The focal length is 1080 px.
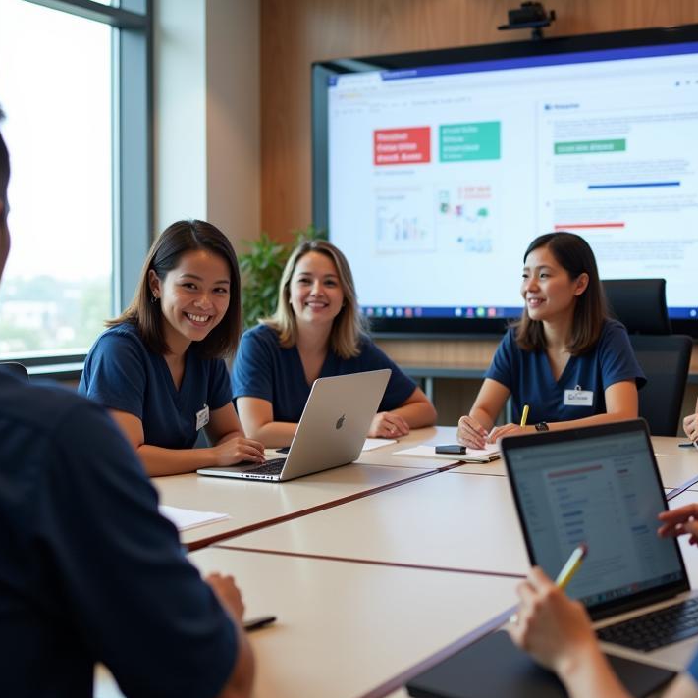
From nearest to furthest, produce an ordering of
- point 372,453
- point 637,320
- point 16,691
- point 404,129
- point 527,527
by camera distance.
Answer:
point 16,691
point 527,527
point 372,453
point 637,320
point 404,129

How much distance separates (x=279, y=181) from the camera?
606 cm

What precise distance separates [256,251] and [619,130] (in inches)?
75.0

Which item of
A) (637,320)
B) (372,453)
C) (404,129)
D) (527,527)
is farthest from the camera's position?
(404,129)

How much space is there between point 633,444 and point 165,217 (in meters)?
4.54

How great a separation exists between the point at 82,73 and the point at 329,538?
415 cm

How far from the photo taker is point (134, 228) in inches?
227

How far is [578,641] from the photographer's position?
114 cm

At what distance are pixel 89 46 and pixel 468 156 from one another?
2.02 m

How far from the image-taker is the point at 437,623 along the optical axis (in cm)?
148

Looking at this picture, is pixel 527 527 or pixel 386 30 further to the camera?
pixel 386 30

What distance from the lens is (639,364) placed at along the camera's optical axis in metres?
3.68

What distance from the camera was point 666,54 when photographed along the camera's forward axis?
16.1 feet

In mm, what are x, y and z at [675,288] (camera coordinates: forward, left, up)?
(4959, -1514, 282)

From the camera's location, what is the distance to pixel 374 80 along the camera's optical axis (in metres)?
5.60

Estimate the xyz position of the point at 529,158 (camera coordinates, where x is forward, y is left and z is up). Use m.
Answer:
(5.24, -0.88, 0.93)

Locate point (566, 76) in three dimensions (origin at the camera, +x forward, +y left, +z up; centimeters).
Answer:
(515, -105, 131)

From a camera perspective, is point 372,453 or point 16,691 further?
point 372,453

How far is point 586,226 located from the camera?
5.14 metres

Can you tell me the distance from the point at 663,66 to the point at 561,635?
428 centimetres

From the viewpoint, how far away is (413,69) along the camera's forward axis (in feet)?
18.0

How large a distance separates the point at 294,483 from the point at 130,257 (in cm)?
341

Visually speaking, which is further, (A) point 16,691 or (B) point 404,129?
(B) point 404,129
